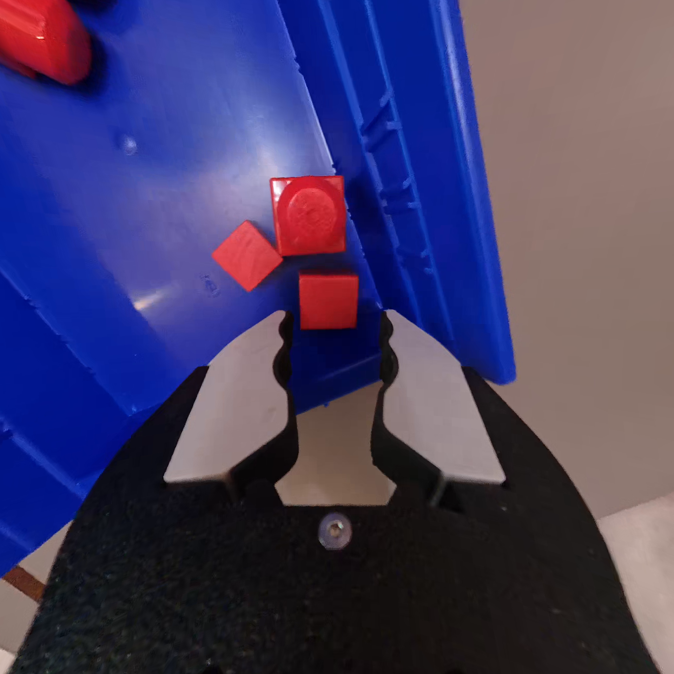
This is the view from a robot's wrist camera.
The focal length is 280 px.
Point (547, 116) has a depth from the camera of 15.8 centimeters.
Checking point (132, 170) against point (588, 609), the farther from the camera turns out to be point (132, 170).
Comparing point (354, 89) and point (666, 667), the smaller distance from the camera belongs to point (354, 89).
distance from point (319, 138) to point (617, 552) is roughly 49.0 centimeters
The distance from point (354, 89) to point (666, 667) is 54.7 centimeters.
